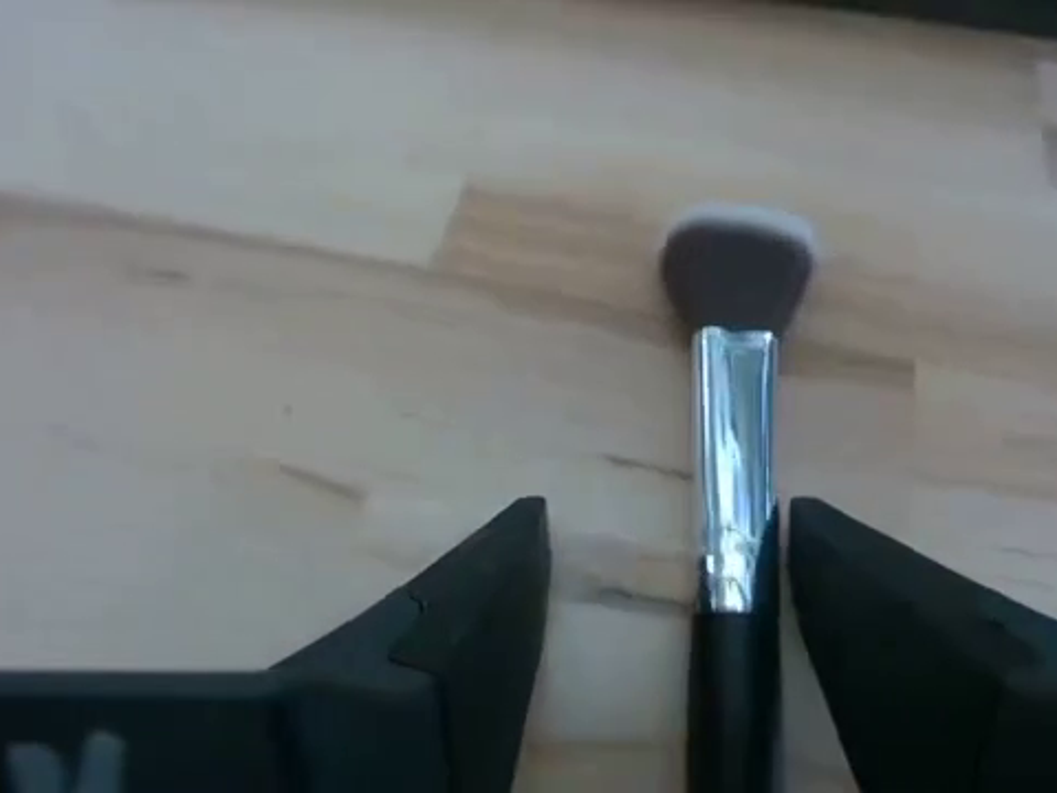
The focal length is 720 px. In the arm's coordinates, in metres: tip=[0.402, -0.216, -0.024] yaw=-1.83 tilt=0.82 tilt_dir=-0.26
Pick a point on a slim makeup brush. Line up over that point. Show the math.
Slim makeup brush: at (727, 443)
Where the gripper would land: (668, 520)
Offset right in the image ≈ 0.006 m
Offset up in the image ≈ 0.005 m
Image right, in the arm's axes = (cos(yaw), sin(yaw)) = (cos(-1.83), sin(-1.83)) = (-0.256, -0.967)
Image up, in the arm's axes = (-sin(yaw), cos(yaw)) = (0.967, -0.256)
Move = offset right × image right + offset up × image up = 0.006 × (-0.256, -0.967) + 0.005 × (0.967, -0.256) = (0.003, -0.007) m
Target = tip + move = (0.402, -0.216) + (0.003, -0.007) = (0.405, -0.223) m
Distance to move = √(0.003² + (-0.007)²) = 0.008 m
Lined up already (within 0.02 m)? 0.008 < 0.02, so yes
